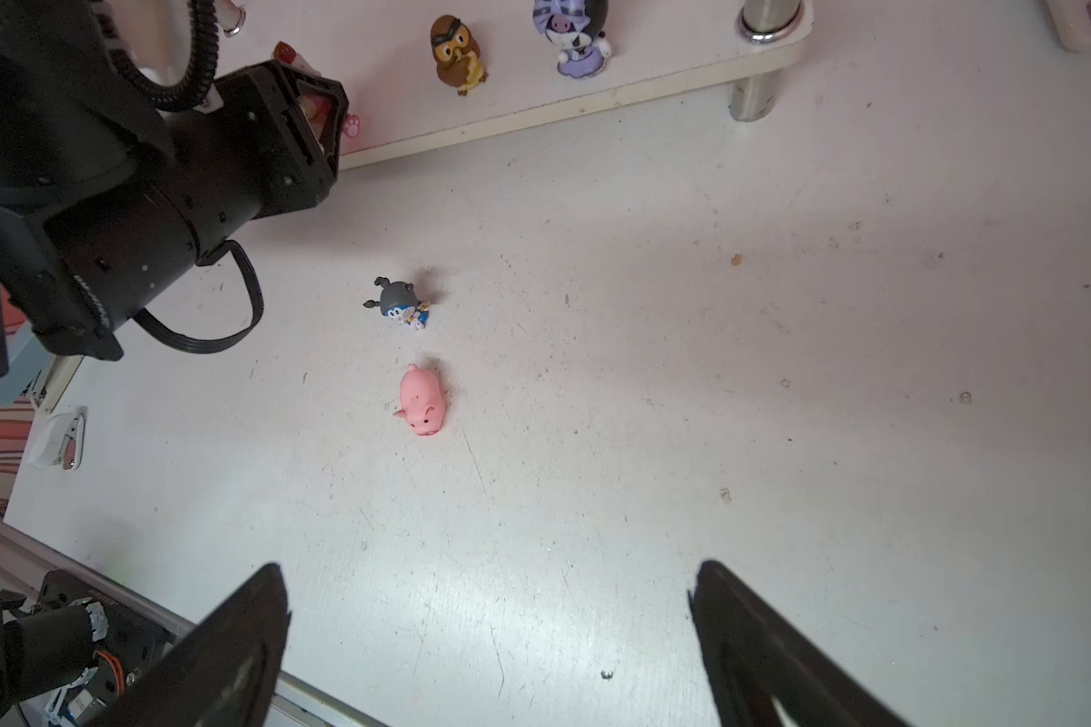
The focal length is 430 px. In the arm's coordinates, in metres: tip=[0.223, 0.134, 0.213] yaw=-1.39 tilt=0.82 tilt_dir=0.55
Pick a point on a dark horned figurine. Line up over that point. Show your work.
Dark horned figurine: at (570, 18)
Spot straight below the gripper: (604, 516)
Error right in the picture ≈ 0.013 m, after correcting for the viewing angle (in raw pixels, the point is left of the landing spot)
Error up in the picture ≈ 0.244 m
Picture right, in the arm's axes = (cos(yaw), sin(yaw)) = (cos(-1.39), sin(-1.39)) = (0.180, -0.984)
Picture up, in the arm's axes = (-sin(yaw), cos(yaw)) = (0.984, 0.180)
Move = error right * picture right + error up * picture up = 0.013 * (0.180, -0.984) + 0.244 * (0.984, 0.180) = (0.242, 0.031) m
New position = tip + move = (0.223, 0.134) + (0.242, 0.031) = (0.465, 0.165) m
Distance to move = sqrt(0.242^2 + 0.031^2) = 0.244 m
Lined up before moving (within 0.02 m)? 0.244 >= 0.02, so no
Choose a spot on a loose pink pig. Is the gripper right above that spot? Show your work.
Loose pink pig: at (422, 400)
Spot straight below the gripper: (604, 516)
Error right in the picture ≈ -0.125 m
Error up in the picture ≈ 0.074 m
Picture right, in the arm's axes = (cos(yaw), sin(yaw)) = (cos(-1.39), sin(-1.39)) = (0.180, -0.984)
Picture up, in the arm's axes = (-sin(yaw), cos(yaw)) = (0.984, 0.180)
Move = error right * picture right + error up * picture up = -0.125 * (0.180, -0.984) + 0.074 * (0.984, 0.180) = (0.050, 0.136) m
New position = tip + move = (0.223, 0.134) + (0.050, 0.136) = (0.273, 0.270) m
Distance to move = sqrt(0.050^2 + 0.136^2) = 0.145 m
Lined up (within 0.02 m)? 0.145 >= 0.02, so no
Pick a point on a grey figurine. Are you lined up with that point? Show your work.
Grey figurine: at (402, 302)
Spot straight below the gripper: (604, 516)
Error right in the picture ≈ -0.139 m
Error up in the picture ≈ 0.143 m
Picture right, in the arm's axes = (cos(yaw), sin(yaw)) = (cos(-1.39), sin(-1.39)) = (0.180, -0.984)
Picture up, in the arm's axes = (-sin(yaw), cos(yaw)) = (0.984, 0.180)
Move = error right * picture right + error up * picture up = -0.139 * (0.180, -0.984) + 0.143 * (0.984, 0.180) = (0.116, 0.163) m
New position = tip + move = (0.223, 0.134) + (0.116, 0.163) = (0.339, 0.297) m
Distance to move = sqrt(0.116^2 + 0.163^2) = 0.200 m
Lined up (within 0.02 m)? 0.200 >= 0.02, so no
